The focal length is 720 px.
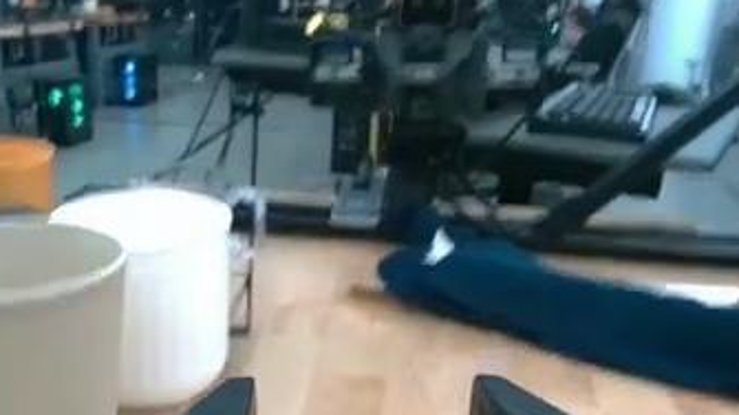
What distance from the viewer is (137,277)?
31.0 centimetres

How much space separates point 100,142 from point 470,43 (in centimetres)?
494.5

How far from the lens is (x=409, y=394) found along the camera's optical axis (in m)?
0.467

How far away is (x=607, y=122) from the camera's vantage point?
1033 millimetres

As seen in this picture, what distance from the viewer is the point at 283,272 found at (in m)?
0.665

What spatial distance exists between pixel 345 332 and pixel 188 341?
0.751ft

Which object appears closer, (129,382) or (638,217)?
(129,382)

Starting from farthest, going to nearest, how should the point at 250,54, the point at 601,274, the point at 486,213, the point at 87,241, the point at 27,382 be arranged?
the point at 250,54 → the point at 486,213 → the point at 601,274 → the point at 87,241 → the point at 27,382

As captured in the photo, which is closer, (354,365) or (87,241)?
(87,241)

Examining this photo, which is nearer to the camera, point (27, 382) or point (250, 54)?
point (27, 382)

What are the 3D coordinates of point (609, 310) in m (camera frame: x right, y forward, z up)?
(0.178, 0.546, -0.078)

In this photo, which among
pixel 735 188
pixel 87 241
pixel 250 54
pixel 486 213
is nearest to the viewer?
pixel 87 241

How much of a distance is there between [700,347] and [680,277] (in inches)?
8.56

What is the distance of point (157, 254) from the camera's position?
31.2 cm

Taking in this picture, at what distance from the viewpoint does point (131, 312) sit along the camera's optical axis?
31.3 cm

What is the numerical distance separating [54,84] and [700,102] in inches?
203.89

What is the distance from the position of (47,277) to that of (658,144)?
64.7cm

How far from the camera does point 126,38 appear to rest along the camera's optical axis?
17.926 feet

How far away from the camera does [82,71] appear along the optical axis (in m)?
5.406

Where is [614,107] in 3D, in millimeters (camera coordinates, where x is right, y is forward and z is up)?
(374, 1167, 151)

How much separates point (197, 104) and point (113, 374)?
567.5 centimetres

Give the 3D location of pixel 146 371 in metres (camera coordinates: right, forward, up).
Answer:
(-0.106, 0.326, -0.078)

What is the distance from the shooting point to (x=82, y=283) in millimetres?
220
